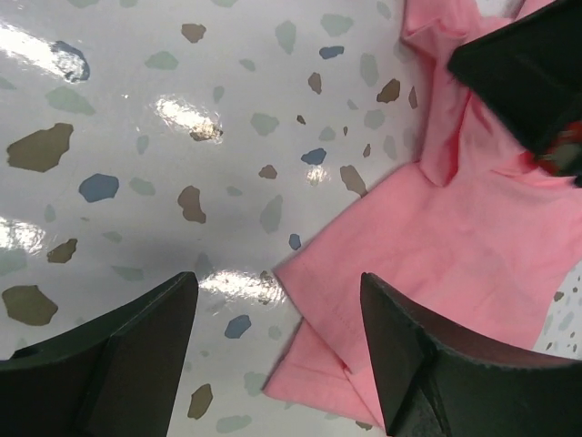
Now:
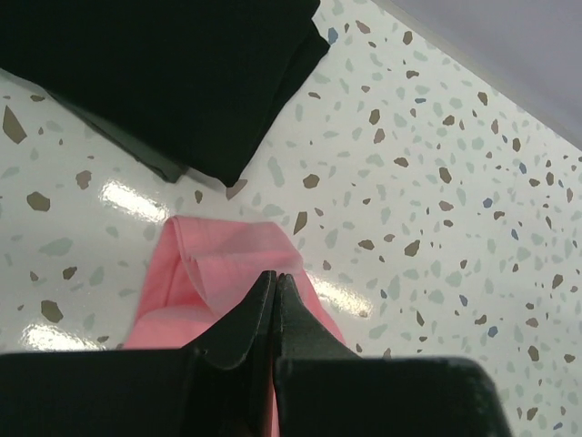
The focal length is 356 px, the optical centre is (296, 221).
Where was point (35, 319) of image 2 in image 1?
out of view
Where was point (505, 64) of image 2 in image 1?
out of view
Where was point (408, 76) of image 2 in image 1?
out of view
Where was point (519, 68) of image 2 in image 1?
out of view
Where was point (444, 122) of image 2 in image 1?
out of view
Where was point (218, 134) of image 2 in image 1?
out of view
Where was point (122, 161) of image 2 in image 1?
out of view
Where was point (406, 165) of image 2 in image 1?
out of view
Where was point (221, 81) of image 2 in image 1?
out of view
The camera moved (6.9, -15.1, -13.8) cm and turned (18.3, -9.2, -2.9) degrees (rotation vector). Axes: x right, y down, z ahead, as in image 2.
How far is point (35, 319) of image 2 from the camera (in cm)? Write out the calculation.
Match in image 1: out of view, so can't triangulate
Estimated depth ~ 28.6 cm
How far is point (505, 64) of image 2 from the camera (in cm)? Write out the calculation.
Match in image 1: out of view, so can't triangulate
Estimated depth ~ 46.5 cm
